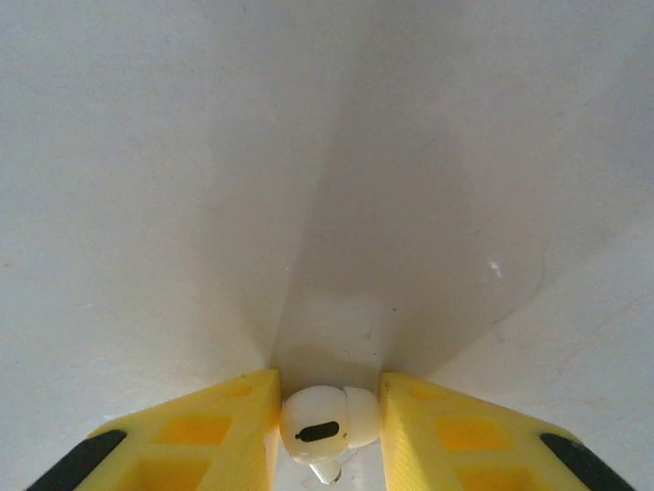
Q: How wide should I open the fingers to get around the white earbud? Round it.
A: 0.02 m
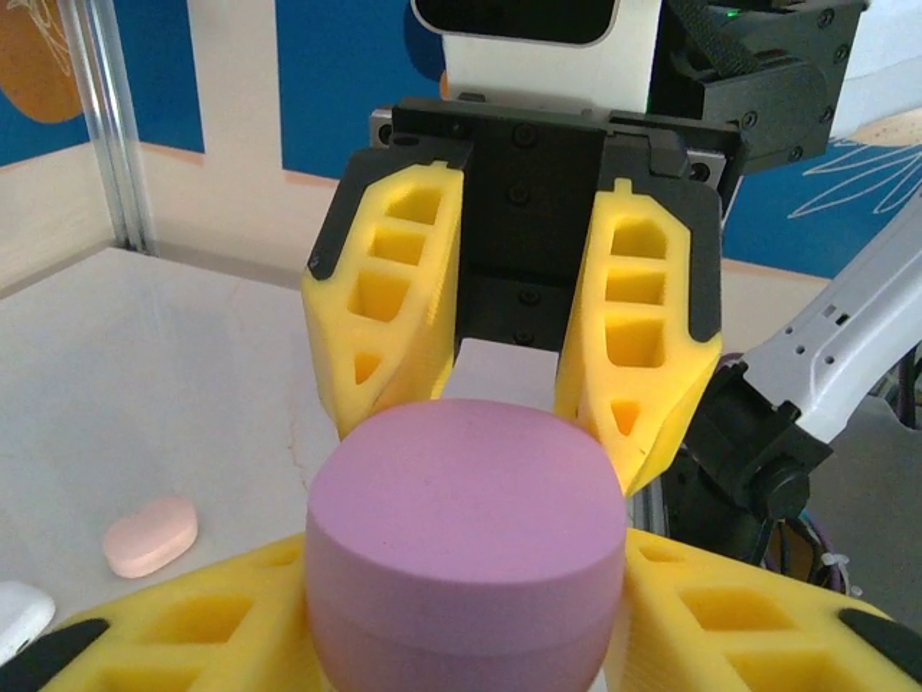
Q: How wide should I open the fingers to get around the pink case at (149, 539)?
Options: 0.04 m | 0.02 m
A: 0.04 m
